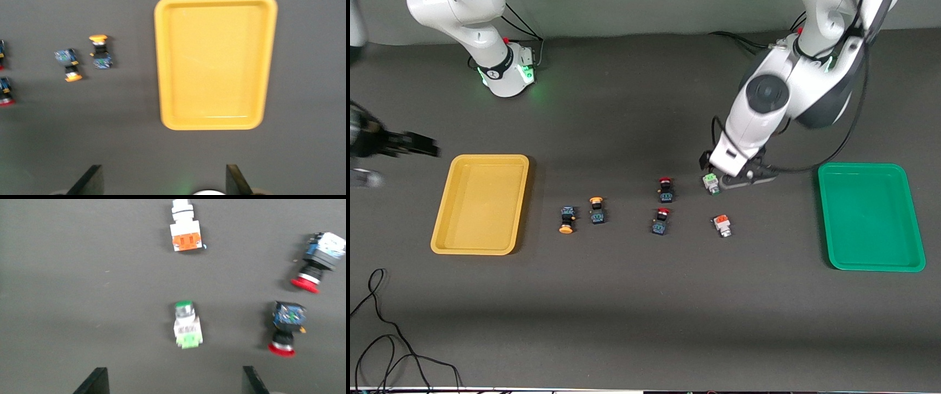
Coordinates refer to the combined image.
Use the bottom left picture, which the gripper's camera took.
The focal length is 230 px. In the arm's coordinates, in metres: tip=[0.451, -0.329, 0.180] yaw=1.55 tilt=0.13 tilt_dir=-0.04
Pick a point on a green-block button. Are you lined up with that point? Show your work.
Green-block button: at (187, 328)
Where the gripper would land: (183, 314)
Error right in the image ≈ 0.004 m
Error up in the image ≈ -0.018 m
Image right, in the arm's axes = (cos(yaw), sin(yaw)) = (cos(1.55), sin(1.55)) = (0.021, 1.000)
Image up, in the arm's axes = (-sin(yaw), cos(yaw)) = (-1.000, 0.021)
Move = error right * image right + error up * image up = 0.004 * (0.021, 1.000) + (-0.018) * (-1.000, 0.021) = (0.018, 0.004) m
Target = tip + move = (0.451, -0.329) + (0.018, 0.004) = (0.469, -0.325) m
Length of the move = sqrt(0.018^2 + 0.004^2) = 0.018 m
Lined up (within 0.02 m)? 0.018 < 0.02, so yes
